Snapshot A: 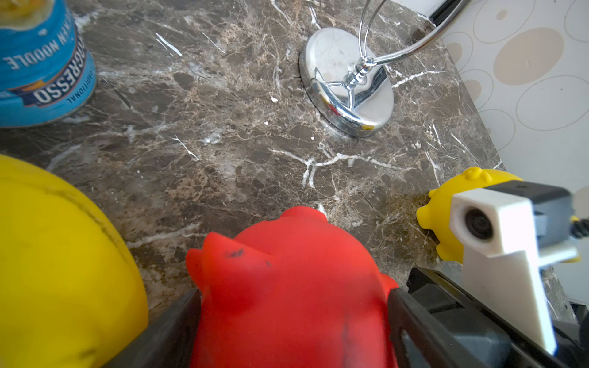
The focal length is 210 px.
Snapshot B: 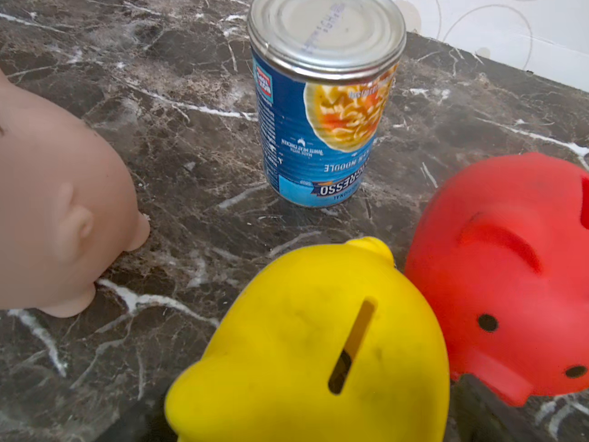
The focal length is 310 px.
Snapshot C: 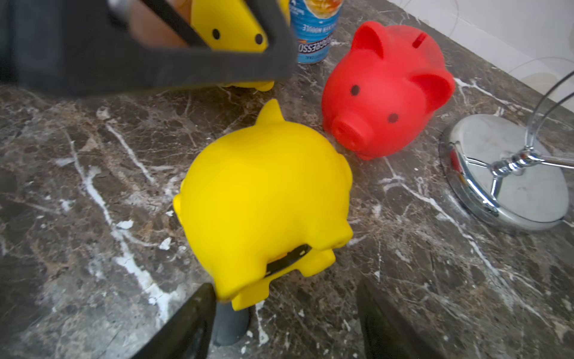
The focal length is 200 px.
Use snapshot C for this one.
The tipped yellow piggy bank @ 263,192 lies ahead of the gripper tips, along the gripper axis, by 2.4 centimetres.
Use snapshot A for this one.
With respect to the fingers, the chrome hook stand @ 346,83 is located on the right.
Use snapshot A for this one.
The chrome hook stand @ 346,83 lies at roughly 25.3 centimetres from the camera.
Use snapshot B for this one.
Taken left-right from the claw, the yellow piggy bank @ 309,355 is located 0.3 centimetres to the left.
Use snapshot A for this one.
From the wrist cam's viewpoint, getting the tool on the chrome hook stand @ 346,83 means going up.
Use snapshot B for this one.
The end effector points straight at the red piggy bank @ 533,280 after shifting 8.1 centimetres to the right and 1.7 centimetres up.
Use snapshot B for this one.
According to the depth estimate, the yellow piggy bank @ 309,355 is 9.3 centimetres from the camera.
